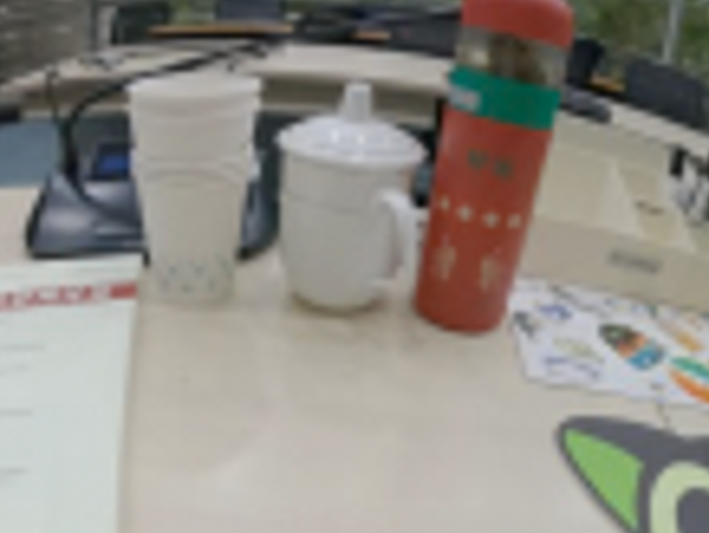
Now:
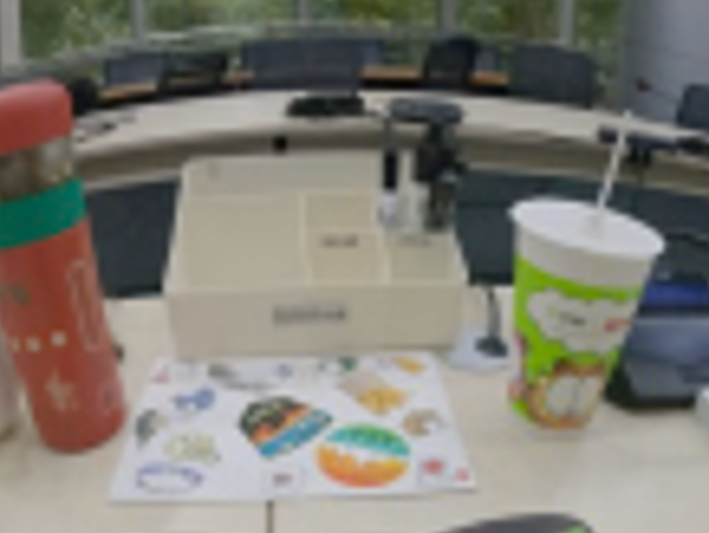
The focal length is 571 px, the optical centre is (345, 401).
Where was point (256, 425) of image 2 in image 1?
[617, 341]
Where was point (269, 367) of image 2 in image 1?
[598, 298]
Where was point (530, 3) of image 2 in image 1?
[627, 12]
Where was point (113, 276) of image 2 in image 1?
hidden
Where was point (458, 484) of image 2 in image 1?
out of view
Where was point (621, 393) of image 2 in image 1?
out of view
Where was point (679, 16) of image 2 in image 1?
out of view
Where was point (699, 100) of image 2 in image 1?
out of view
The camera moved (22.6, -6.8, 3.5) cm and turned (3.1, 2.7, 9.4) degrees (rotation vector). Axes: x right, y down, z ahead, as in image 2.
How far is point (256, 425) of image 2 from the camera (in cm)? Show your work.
In image 1: (617, 341)
Lens distortion: too large to triangulate
Estimated depth: about 35.5 cm
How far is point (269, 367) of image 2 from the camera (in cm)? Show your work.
In image 1: (598, 298)
Lens distortion: too large to triangulate
Estimated depth: about 41.0 cm
